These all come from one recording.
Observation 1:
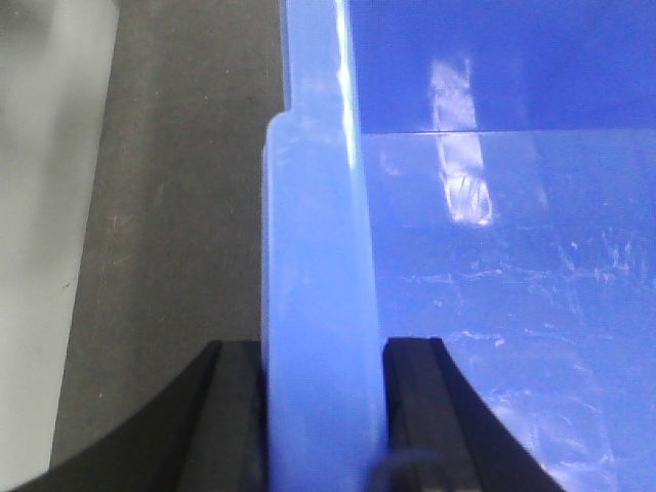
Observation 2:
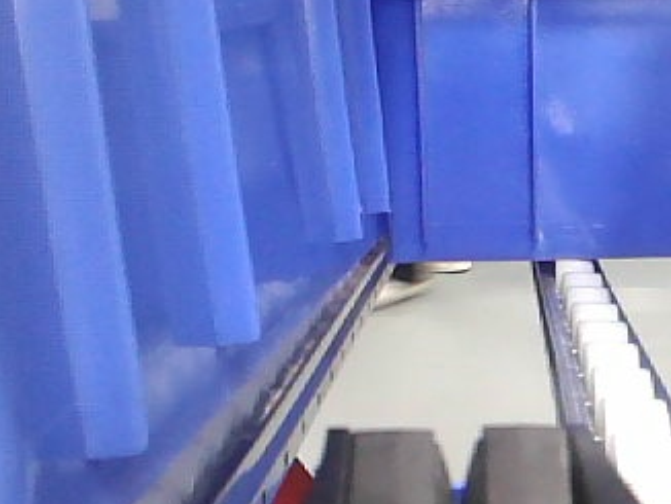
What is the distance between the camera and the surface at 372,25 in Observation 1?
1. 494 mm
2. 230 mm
2. 230 mm
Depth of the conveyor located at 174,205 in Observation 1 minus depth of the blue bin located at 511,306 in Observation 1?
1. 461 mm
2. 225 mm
2. 225 mm
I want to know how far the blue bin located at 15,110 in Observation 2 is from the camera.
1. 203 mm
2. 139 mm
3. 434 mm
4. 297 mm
1. 203 mm
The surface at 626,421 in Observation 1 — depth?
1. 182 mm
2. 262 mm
2. 262 mm
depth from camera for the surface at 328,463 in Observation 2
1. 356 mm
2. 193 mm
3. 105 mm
3. 105 mm
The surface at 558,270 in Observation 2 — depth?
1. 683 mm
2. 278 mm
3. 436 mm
1. 683 mm
